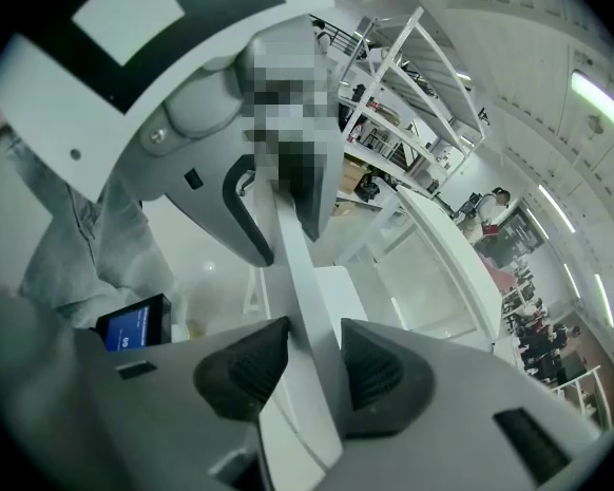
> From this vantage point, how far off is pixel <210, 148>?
2.5 inches
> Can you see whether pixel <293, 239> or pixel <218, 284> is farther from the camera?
pixel <218, 284>
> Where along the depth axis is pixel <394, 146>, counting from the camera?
149.7 inches
